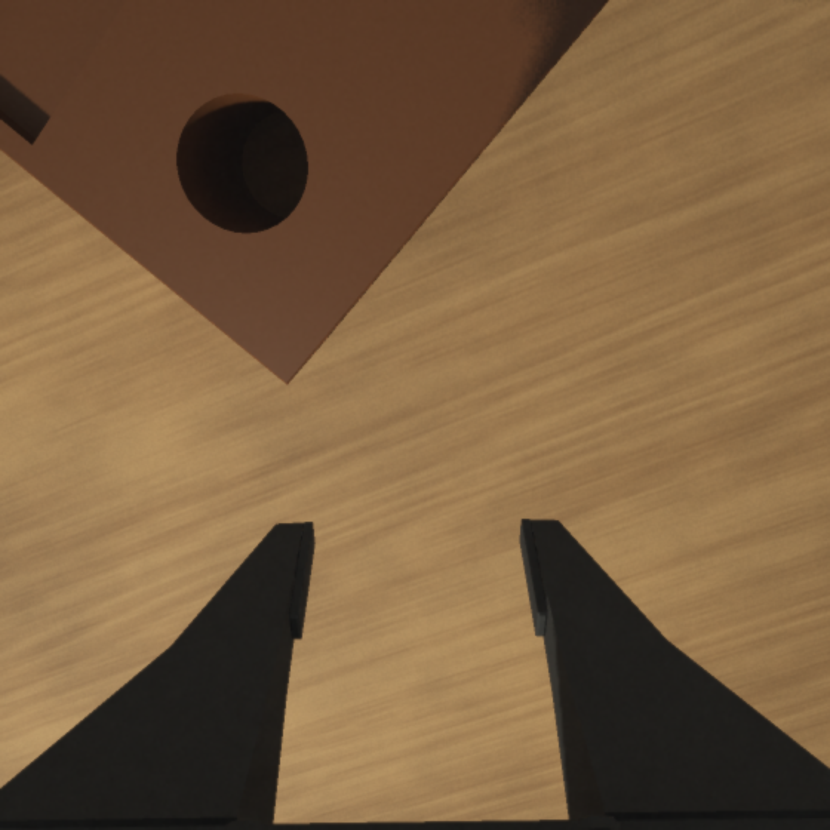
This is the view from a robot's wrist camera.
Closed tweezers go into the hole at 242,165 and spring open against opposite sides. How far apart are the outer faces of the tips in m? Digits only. 0.029
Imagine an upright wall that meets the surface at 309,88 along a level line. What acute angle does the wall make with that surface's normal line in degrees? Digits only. 0
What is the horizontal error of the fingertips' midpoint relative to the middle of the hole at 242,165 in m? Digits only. 0.073
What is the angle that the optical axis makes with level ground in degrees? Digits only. 73
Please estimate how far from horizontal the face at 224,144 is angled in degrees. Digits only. 90
